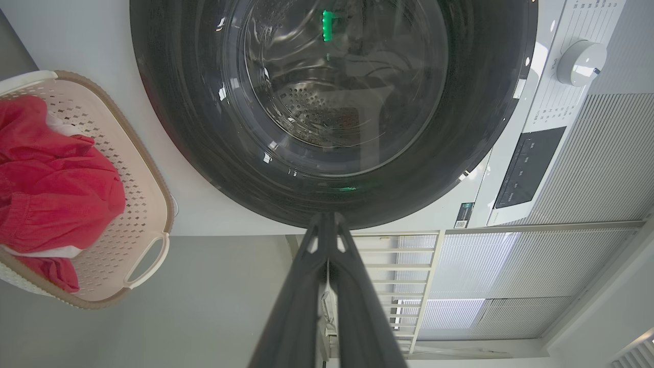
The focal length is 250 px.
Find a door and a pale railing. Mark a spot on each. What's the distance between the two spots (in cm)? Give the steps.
Door: pixel (480, 101), depth ≈ 31.9 cm
Pale railing: pixel (407, 282), depth ≈ 207.0 cm
Gap in the image plane ≈ 94.2 cm
Depth gap = 207.0 - 31.9 = 175.1 cm
Straight-line distance = √(gap in the image plane² + depth gap²) = √(94.2² + 175.1²) = 198.8 cm
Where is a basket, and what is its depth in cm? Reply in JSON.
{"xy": [148, 168], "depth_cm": 43.7}
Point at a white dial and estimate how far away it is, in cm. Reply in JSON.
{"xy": [579, 61], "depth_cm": 31.7}
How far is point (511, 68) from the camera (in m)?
0.286
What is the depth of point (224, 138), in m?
0.378
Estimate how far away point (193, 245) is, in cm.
76.5
